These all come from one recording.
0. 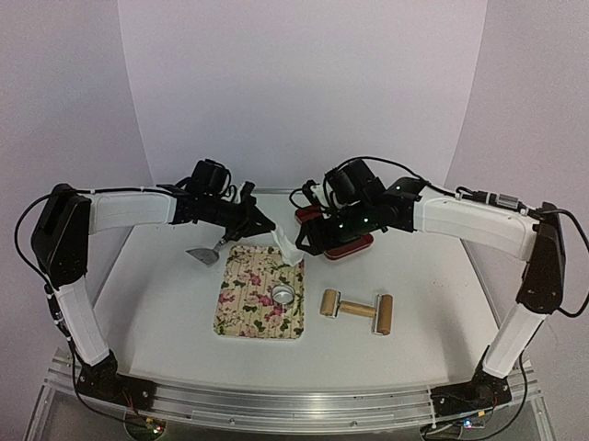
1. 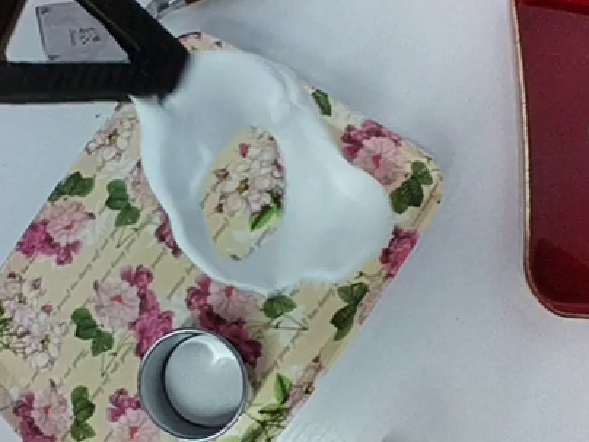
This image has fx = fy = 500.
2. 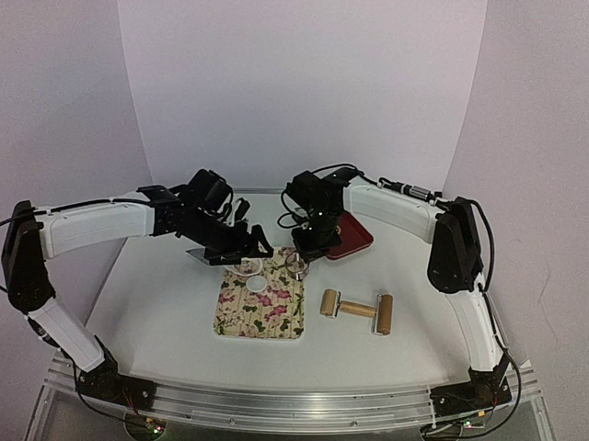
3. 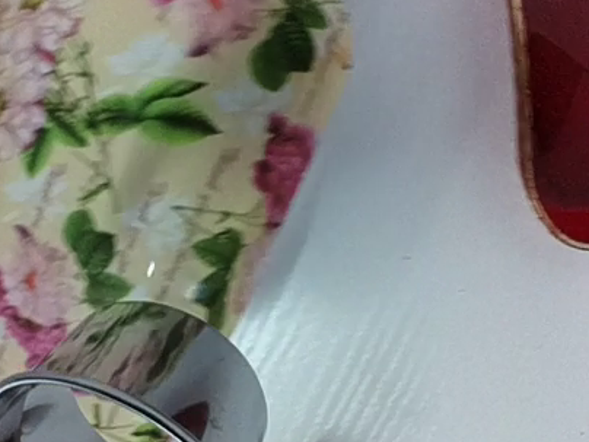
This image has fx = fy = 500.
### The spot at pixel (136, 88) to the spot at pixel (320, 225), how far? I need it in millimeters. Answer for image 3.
About 75 mm

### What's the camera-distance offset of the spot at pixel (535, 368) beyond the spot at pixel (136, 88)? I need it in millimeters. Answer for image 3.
About 25 mm

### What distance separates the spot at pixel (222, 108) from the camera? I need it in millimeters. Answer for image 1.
About 157 mm

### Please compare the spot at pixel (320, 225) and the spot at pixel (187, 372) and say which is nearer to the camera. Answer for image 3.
The spot at pixel (187, 372)

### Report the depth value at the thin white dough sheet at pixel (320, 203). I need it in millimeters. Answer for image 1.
About 184 mm

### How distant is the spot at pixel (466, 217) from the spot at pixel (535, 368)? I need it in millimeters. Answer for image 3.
About 70 mm

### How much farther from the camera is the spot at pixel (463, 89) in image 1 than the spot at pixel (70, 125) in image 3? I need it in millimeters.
158 mm

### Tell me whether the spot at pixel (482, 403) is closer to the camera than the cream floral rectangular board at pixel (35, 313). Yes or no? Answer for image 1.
Yes

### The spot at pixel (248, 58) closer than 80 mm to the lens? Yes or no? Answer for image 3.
No

